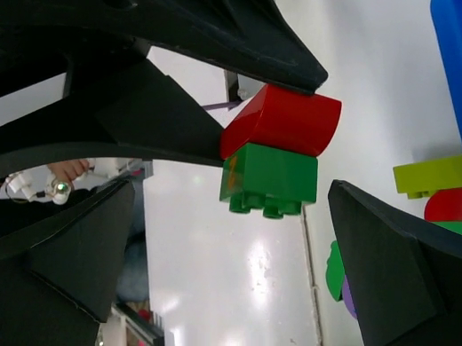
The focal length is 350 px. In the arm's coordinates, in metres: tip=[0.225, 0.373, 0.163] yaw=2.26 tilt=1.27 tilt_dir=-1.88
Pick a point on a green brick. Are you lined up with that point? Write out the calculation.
Green brick: pixel (273, 181)
Spot straight below the gripper: (230, 188)
Offset right in the picture ≈ 0.022 m
Offset up in the picture ≈ 0.004 m
Picture right, in the arm's axes = (cos(yaw), sin(yaw)) = (cos(2.26), sin(2.26)) = (-0.636, 0.772)
Picture up, in the arm's axes = (-sin(yaw), cos(yaw)) = (-0.772, -0.636)
Move = offset right × picture right + offset up × picture up = 0.022 × (-0.636, 0.772) + 0.004 × (-0.772, -0.636) = (-0.017, 0.014) m
Goal = tip + move = (0.225, 0.373) + (-0.017, 0.014) = (0.208, 0.387) m
Distance to move = √((-0.017)² + 0.014²) = 0.022 m
Lined up (within 0.02 m)? 0.022 ≥ 0.02, so no
